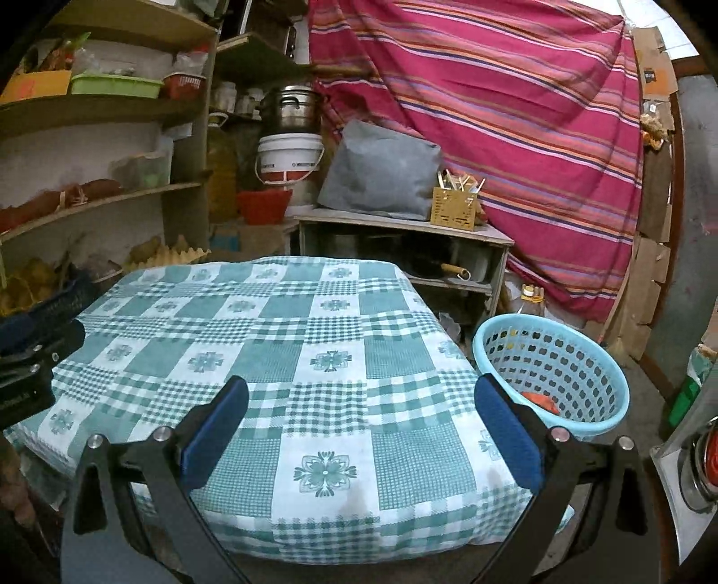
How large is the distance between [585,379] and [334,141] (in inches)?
53.29

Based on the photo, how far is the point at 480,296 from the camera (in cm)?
103.1

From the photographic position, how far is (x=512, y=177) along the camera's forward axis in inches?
40.56

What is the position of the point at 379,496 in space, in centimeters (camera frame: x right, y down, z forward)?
(1.4, 15.2, 16.8)

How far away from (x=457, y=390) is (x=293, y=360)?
7.58 inches

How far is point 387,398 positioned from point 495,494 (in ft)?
0.483

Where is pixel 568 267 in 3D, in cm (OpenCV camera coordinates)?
(107.4, -14.3, 112.2)

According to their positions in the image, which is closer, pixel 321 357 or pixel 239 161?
pixel 321 357

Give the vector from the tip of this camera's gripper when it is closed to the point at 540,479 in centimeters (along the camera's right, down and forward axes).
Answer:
(4.9, 1.5, -7.8)

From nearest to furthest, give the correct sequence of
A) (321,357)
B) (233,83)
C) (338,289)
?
(321,357), (338,289), (233,83)

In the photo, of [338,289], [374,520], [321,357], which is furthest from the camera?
[338,289]

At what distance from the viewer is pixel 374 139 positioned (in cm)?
92.0

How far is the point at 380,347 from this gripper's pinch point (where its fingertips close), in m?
0.226

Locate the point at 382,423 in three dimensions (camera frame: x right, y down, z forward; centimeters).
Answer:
(2.0, 12.1, 23.9)

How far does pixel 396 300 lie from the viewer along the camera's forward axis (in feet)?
1.571

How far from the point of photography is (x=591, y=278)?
111.2cm

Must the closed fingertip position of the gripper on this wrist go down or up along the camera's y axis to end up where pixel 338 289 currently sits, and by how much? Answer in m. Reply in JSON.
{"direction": "up", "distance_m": 0.047}

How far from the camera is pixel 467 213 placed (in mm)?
855

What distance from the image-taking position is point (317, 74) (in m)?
1.073

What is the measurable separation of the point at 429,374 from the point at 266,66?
1402 millimetres

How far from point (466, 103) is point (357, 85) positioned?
51.7 centimetres

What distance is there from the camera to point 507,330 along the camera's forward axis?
40.1 centimetres

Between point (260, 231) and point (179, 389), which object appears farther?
point (260, 231)

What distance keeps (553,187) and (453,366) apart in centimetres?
121.4

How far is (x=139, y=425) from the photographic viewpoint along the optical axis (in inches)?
7.46

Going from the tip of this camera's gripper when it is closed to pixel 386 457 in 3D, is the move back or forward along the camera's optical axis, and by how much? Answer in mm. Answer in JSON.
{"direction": "forward", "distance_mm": 74}
